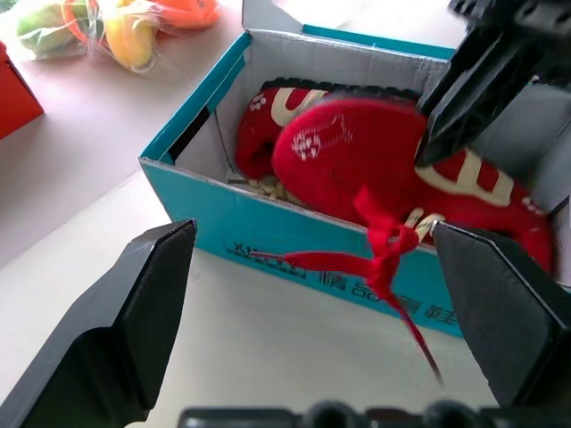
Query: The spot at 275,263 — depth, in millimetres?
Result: 223 millimetres
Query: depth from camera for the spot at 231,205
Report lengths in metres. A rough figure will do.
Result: 0.18 metres
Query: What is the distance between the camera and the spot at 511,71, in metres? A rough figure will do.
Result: 0.15 metres
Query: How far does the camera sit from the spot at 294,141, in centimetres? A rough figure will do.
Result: 21 centimetres
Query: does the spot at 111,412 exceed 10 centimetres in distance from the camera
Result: No
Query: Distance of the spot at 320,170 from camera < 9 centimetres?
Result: No
